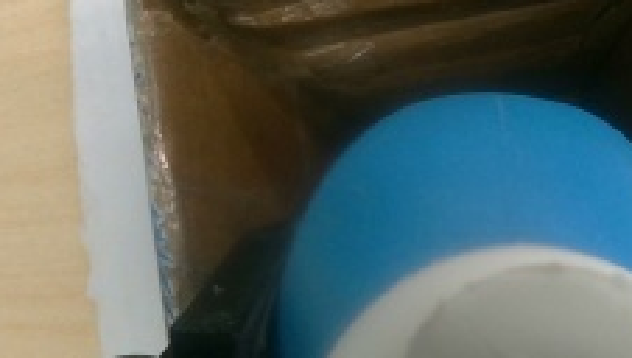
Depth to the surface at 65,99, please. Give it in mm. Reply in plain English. The range from the camera to the surface at 65,99 is 330 millimetres.
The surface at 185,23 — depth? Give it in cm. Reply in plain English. The surface at 185,23 sits 12.3 centimetres from the camera.
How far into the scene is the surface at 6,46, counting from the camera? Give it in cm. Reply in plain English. The surface at 6,46 appears at a camera distance of 34.4 centimetres.
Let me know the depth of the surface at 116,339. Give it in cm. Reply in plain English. The surface at 116,339 has a depth from the camera of 30.2 centimetres.
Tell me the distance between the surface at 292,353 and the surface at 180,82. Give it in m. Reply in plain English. The distance from the surface at 292,353 to the surface at 180,82 is 0.060 metres.
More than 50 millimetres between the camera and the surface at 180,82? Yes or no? Yes.
